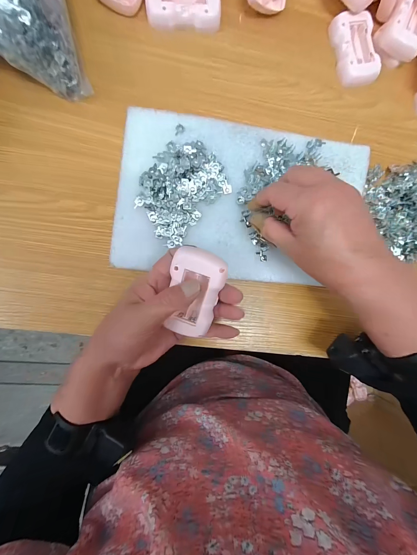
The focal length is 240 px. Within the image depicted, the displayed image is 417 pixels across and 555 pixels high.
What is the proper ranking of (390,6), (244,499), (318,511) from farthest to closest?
(390,6) > (244,499) > (318,511)

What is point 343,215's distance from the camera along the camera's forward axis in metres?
0.196

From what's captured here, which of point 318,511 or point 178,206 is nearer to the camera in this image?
point 318,511

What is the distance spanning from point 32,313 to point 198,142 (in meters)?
0.277

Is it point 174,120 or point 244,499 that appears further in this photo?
point 174,120

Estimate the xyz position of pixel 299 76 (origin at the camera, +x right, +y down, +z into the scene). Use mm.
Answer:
(119, -263, 316)

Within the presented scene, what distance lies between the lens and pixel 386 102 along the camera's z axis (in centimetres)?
33.3

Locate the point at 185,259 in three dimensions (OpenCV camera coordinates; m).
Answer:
(-0.021, -0.016, 0.219)

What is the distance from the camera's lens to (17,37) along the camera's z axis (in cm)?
21.8

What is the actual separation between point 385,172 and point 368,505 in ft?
1.215

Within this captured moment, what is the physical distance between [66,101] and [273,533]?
0.459m

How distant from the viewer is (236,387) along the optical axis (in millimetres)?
341

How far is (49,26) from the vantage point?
0.738 feet

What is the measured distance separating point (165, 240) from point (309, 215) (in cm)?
15.7

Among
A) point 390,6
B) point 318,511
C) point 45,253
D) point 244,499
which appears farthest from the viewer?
point 390,6

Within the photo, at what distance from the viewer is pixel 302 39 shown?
1.028 ft

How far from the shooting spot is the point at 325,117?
0.320 metres

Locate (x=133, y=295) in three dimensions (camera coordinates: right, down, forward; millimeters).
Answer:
(-72, 18, 233)

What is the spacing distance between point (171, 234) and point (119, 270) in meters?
0.074

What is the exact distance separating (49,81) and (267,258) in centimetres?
30.2

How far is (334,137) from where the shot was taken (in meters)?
0.324

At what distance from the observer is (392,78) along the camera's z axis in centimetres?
33.2

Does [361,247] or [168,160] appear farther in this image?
[168,160]
